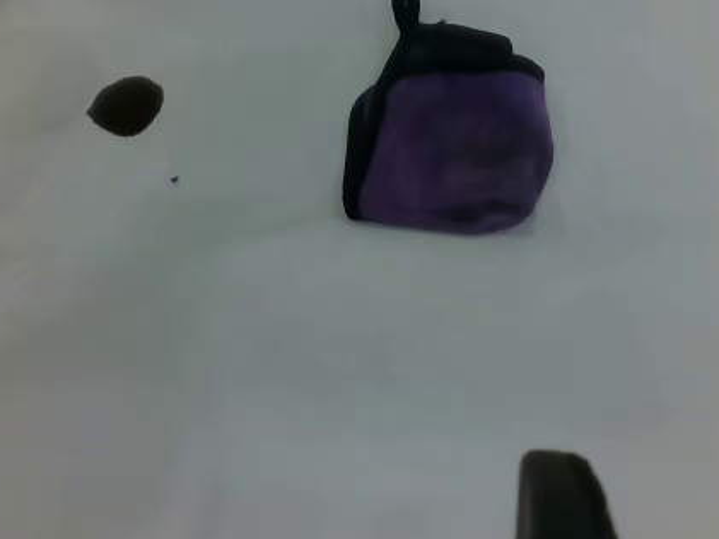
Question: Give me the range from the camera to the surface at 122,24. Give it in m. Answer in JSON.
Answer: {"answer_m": 0.646}

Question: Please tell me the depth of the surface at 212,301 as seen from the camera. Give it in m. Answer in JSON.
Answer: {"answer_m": 0.546}

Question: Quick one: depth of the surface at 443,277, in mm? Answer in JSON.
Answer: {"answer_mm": 543}

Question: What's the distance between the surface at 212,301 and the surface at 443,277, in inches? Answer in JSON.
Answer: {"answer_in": 4.8}

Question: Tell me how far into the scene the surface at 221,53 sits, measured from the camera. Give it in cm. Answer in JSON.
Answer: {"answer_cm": 62.8}

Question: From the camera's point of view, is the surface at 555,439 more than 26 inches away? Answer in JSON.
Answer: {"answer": false}

